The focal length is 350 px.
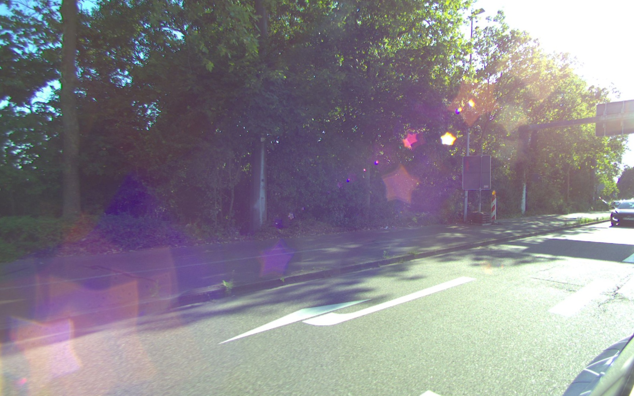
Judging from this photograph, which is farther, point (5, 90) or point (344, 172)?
point (344, 172)

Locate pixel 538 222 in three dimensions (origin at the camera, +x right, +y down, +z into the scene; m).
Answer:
(11.20, 1.20, 17.74)

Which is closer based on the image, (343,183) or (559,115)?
(343,183)

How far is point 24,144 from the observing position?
764cm

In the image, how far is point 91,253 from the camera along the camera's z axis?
23.3 ft

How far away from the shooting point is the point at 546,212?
26535 mm

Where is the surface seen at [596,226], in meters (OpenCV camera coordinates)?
(14.15, 1.39, 17.78)

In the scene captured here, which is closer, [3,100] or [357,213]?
[3,100]

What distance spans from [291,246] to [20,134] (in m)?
5.91

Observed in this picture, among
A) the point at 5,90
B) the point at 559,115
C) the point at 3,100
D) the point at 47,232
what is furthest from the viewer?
the point at 559,115

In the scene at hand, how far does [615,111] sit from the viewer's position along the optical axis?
68.7ft

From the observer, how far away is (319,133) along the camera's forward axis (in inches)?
423

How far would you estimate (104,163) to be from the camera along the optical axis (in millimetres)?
8156

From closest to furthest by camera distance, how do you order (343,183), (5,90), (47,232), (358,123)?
(47,232)
(5,90)
(358,123)
(343,183)

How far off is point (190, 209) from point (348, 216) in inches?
227

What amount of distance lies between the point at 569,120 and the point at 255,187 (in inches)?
882

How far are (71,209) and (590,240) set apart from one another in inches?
614

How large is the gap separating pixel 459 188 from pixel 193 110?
15.6 metres

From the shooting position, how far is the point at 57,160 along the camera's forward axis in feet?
25.3

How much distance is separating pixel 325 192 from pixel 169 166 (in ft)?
18.5

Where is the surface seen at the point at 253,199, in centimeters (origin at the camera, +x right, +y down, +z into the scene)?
(-191, 3, 1050)

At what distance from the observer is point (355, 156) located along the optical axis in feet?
39.9

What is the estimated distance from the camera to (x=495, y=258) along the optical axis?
28.0 ft
